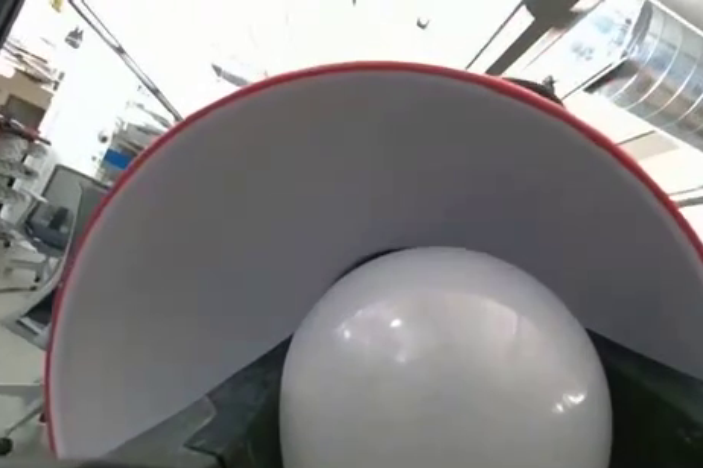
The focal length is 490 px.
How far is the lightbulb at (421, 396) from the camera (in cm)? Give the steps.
Physical size ≈ 5.1 cm
Edges: (280, 396), (609, 396)
Size in pixels = 609 - 280 = 329 px
Depth = focal length × physical size / size in pixels = 490 × 5.1 / 329 = 7.6 cm
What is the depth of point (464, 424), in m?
0.07
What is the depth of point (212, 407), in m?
0.07
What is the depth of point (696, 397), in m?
0.07
